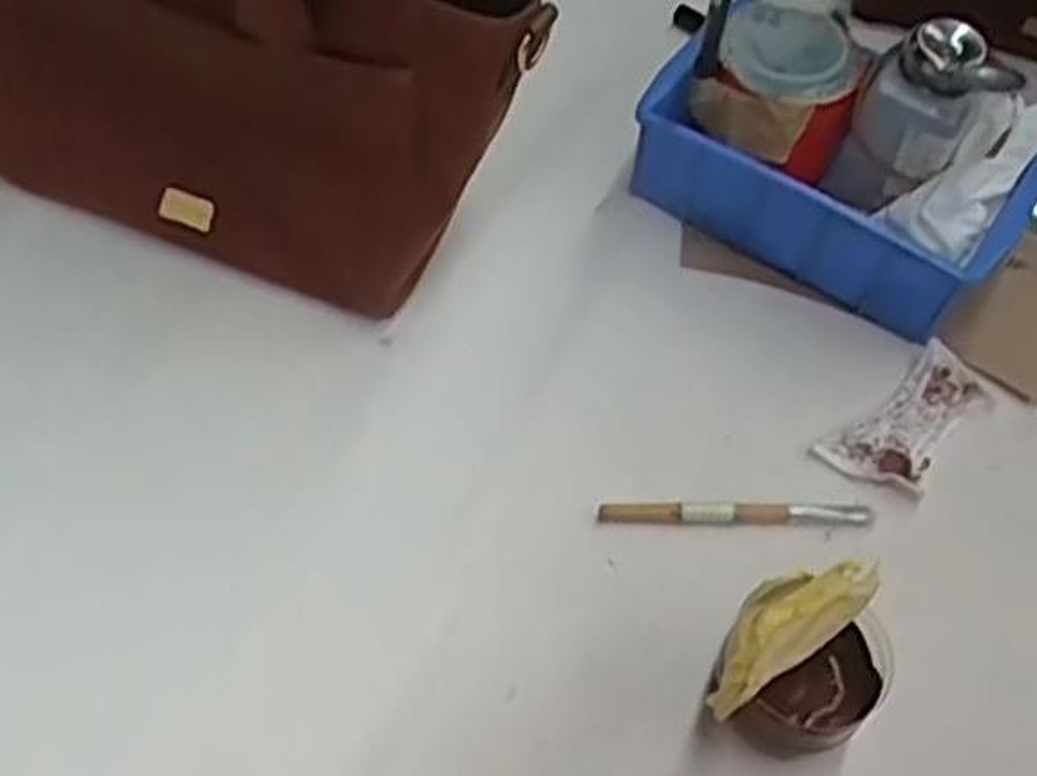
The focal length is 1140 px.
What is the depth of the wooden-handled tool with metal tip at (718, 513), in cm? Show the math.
Opposite edges: (596, 513), (875, 513)
Physical span ≈ 12.9 cm
Span in the image = 875 - 596 = 279 px
Distance = focal length · physical span / span in the image = 1140 · 12.9 / 279 = 52.7 cm
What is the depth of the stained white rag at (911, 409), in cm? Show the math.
Opposite edges: (843, 475), (960, 359)
Physical span ≈ 8.2 cm
Span in the image = √((960 - 843)² + (475 - 359)²) = 165 px
Distance = focal length · physical span / span in the image = 1140 · 8.2 / 165 = 56.7 cm
